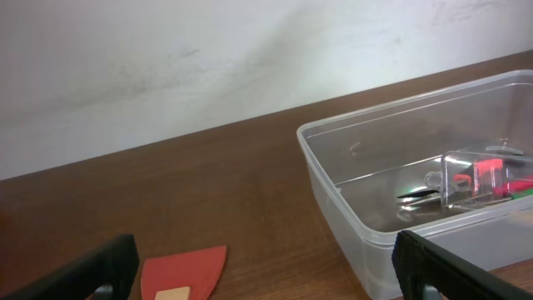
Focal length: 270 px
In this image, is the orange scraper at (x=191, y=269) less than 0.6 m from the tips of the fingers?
yes
